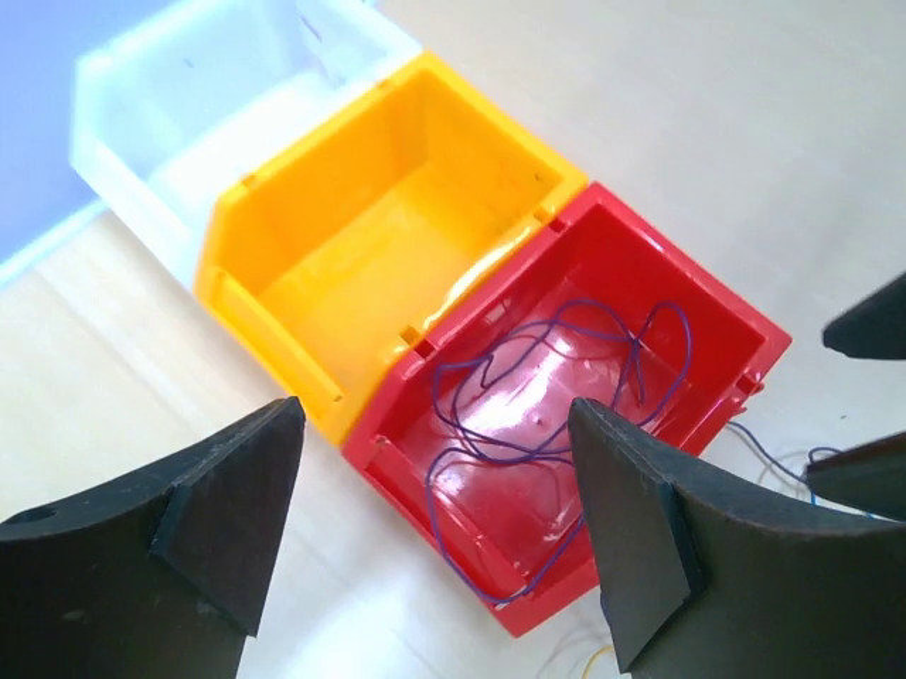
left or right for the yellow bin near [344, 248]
left

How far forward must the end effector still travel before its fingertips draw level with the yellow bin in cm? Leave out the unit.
18.1

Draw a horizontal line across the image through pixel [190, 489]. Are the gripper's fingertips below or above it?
above

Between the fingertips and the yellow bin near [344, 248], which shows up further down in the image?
the fingertips

